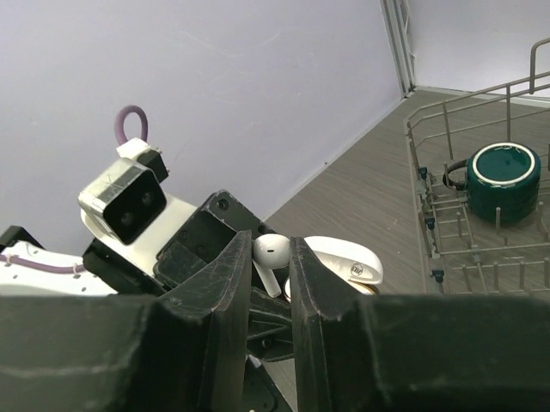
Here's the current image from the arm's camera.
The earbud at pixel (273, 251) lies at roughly 5.7 inches from the camera.
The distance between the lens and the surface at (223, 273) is 3.8 inches.
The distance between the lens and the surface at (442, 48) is 30.8 inches.
